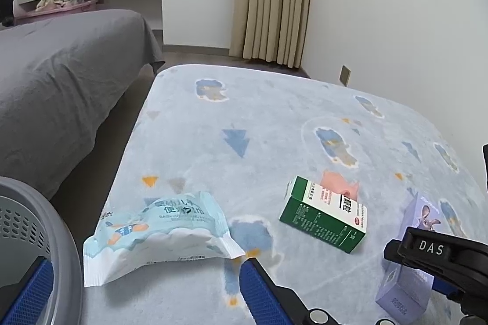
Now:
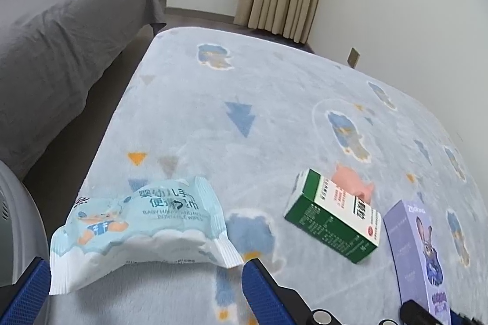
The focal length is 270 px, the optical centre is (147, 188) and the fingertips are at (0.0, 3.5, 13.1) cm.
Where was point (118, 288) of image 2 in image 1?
[141, 285]
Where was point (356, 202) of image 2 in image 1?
[341, 199]
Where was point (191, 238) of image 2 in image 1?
[199, 234]
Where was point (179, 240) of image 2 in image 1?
[190, 236]
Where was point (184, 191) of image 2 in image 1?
[191, 201]
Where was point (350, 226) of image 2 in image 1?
[337, 218]
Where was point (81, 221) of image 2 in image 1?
[109, 227]
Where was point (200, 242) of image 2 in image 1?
[207, 237]
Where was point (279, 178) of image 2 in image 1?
[273, 190]
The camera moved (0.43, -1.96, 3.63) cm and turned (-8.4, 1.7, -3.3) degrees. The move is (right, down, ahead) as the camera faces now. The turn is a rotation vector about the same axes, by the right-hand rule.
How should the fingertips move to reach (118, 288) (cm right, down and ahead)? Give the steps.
Match in image 1: (141, 285)
Lens distortion: small
Without the rotation = (141, 285) rotated by (8.4, -1.7, 3.3) degrees = (129, 242)
Disparity in y = 242 - 288 = -46 px
Pixels from centre = 242 - 188 = 54 px
Depth = (focal length × move down - pixels from centre × move ahead) / disparity = (270 × (-1.96) - 54 × 3.63) / (-46) = (-529.2 - 196.02) / (-46) = -725.22 / (-46) = 15.8 cm
Right of the camera ≈ -1.8 cm
Down from the camera ≈ 6.2 cm
From the fingertips = (right, down, depth) - fingertips = (-1.8, 6.2, 15.8) - (0.0, 3.5, 13.1) = (-1.8, 2.7, 2.7) cm
Would closing now pinch that exact spot? no
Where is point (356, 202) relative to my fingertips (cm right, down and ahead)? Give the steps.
Match in image 1: (341, 199)
Lens distortion: too large to triangulate
Depth by eye ≈ 16.5 cm
Right of the camera ≈ 16.4 cm
Down from the camera ≈ 1.1 cm
From the fingertips = (right, down, depth) - fingertips = (16.4, 1.1, 16.5) - (0.0, 3.5, 13.1) = (16.4, -2.4, 3.4) cm
Would closing now pinch that exact spot? no
